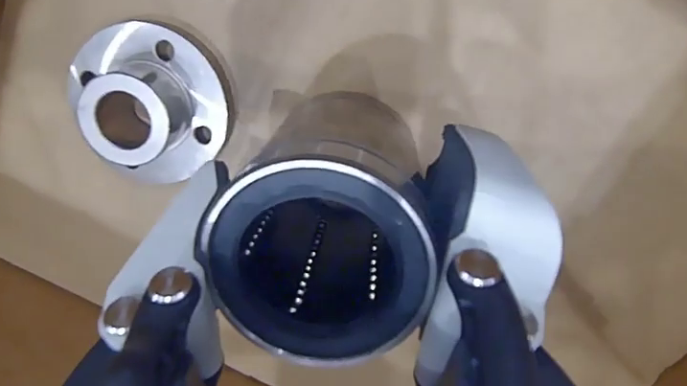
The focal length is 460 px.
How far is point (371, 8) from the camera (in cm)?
14.2
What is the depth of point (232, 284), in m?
0.098
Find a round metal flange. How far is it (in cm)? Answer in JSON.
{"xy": [148, 97], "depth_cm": 13.8}
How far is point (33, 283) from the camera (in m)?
0.195
